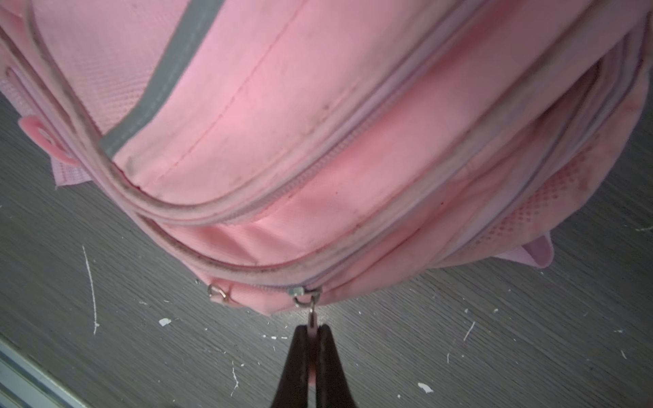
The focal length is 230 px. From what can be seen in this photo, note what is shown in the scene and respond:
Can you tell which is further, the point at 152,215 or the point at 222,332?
the point at 222,332

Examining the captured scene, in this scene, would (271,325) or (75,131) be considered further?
(271,325)

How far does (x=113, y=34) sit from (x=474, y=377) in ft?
0.95

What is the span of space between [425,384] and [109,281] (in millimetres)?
288

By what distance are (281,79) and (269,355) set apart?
0.671 ft

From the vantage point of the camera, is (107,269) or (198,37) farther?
(107,269)

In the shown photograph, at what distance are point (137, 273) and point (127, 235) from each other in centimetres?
3.4

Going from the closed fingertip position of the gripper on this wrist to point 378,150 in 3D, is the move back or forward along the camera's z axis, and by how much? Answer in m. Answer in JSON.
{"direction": "back", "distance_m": 0.022}

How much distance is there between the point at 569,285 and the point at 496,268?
5.2 cm

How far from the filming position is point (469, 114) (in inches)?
2.65

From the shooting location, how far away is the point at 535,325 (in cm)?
17.2

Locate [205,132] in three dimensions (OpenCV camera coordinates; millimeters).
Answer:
(-39, -23, 79)

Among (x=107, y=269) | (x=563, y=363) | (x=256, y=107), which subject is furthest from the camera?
(x=107, y=269)

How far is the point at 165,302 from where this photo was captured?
20.5 centimetres

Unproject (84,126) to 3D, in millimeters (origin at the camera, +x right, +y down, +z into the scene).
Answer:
(-88, -28, 86)

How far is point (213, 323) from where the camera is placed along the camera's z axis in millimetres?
201

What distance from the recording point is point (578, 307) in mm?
168

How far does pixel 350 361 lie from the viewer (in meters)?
0.19

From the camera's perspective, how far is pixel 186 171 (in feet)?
0.27

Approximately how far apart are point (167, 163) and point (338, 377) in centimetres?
9.0

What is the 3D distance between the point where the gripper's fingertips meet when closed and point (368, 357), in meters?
0.12

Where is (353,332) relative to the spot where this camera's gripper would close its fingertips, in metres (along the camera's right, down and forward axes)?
(0.024, 0.046, 0.093)

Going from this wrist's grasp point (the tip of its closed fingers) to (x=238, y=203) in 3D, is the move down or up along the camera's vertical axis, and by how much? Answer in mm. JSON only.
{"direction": "up", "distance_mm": 52}

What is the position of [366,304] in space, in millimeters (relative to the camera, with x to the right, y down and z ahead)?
(39, 75, 184)

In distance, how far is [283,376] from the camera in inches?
2.86

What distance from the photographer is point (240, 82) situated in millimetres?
73

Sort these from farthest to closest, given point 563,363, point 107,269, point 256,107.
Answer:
1. point 107,269
2. point 563,363
3. point 256,107
